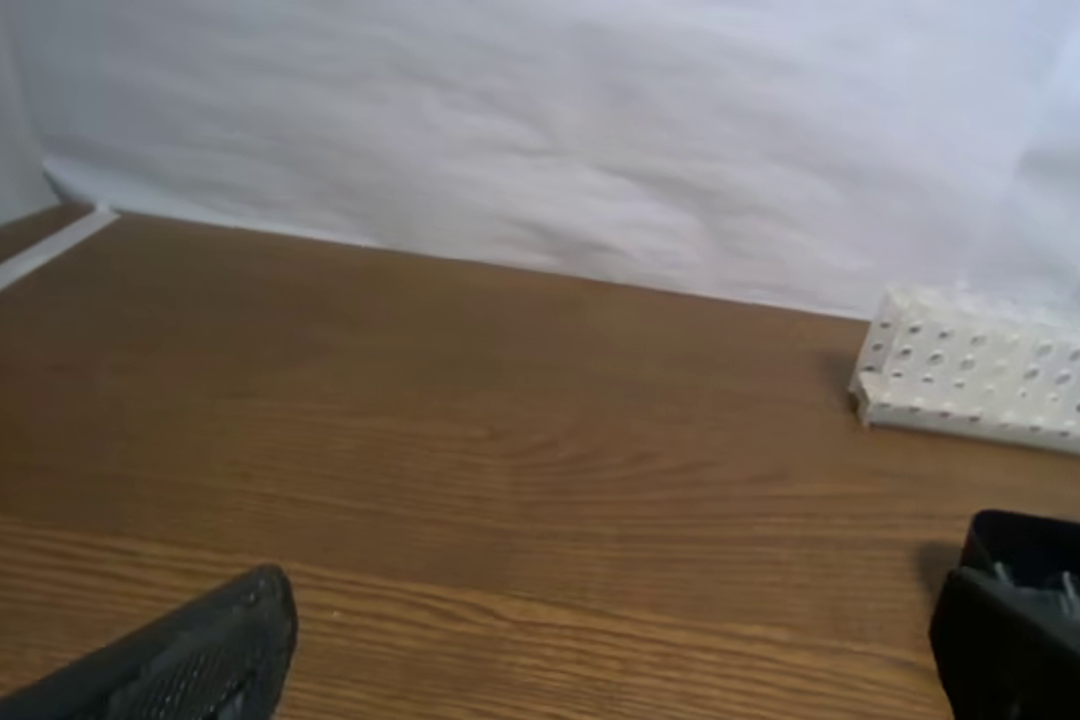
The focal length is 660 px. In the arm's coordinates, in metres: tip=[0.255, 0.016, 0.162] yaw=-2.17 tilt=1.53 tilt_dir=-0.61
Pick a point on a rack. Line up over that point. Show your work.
Rack: at (1006, 369)
Going straight down, the gripper lands: below the picture
Gap right in the picture ≈ 0.269 m
Gap up in the picture ≈ 0.341 m
Picture right, in the arm's axes = (cos(yaw), sin(yaw)) = (cos(-2.17), sin(-2.17)) = (-0.564, -0.826)
Picture up, in the arm's axes = (-sin(yaw), cos(yaw)) = (0.826, -0.564)
Move = gap right × picture right + gap up × picture up = 0.269 × (-0.564, -0.826) + 0.341 × (0.826, -0.564) = (0.130, -0.415) m
Goal = tip + move = (0.255, 0.016) + (0.130, -0.415) = (0.385, -0.399) m
Distance to move = √(0.130² + (-0.415)²) = 0.435 m
Lined up before moving (within 0.02 m)? 0.435 ≥ 0.02, so no
